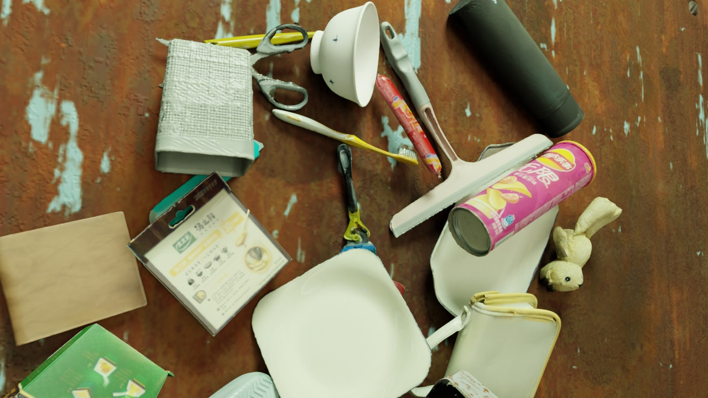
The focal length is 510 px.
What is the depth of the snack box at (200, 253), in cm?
52.4
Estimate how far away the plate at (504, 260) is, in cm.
69.9
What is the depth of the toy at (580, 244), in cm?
73.6
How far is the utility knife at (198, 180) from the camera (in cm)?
55.0
